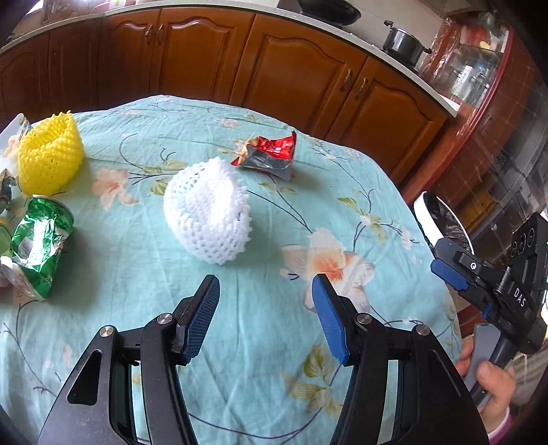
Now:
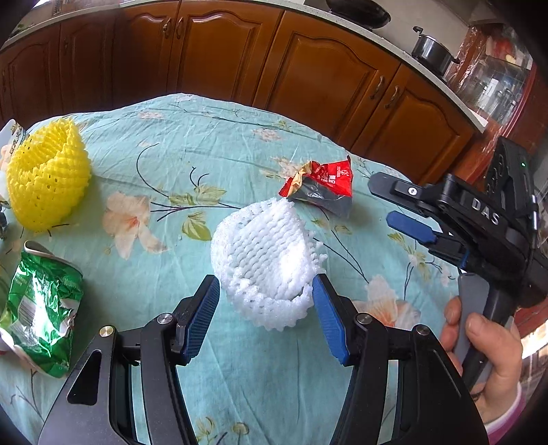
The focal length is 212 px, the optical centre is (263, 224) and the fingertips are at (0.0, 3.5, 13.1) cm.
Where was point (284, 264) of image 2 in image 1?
[218, 204]
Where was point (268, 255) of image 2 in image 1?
[207, 200]
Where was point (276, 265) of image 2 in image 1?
[213, 207]
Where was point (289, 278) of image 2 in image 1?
[221, 213]
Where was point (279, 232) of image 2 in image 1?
[215, 183]
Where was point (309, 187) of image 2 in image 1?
[259, 159]
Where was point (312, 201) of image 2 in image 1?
[260, 169]
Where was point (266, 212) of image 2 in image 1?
[206, 170]
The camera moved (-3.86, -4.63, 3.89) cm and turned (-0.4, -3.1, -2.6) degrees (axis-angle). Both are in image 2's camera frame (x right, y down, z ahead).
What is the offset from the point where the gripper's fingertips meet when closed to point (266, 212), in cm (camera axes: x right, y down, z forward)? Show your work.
Same point in image 1: (206, 170)
Lens distortion: too large to triangulate
Depth ≈ 13.9 cm
Right of the camera = (x − centre x) × depth ÷ focal length = (266 − 263) × 13.9 ÷ 212 = 0.2 cm
Down from the camera = (y − centre y) × depth ÷ focal length = (212 − 224) × 13.9 ÷ 212 = -0.8 cm
Offset = (right, down, depth) − fingertips = (0.2, -0.8, 13.9) − (0.0, 3.5, 13.1) = (0.2, -4.3, 0.8) cm
Between the fingers? no
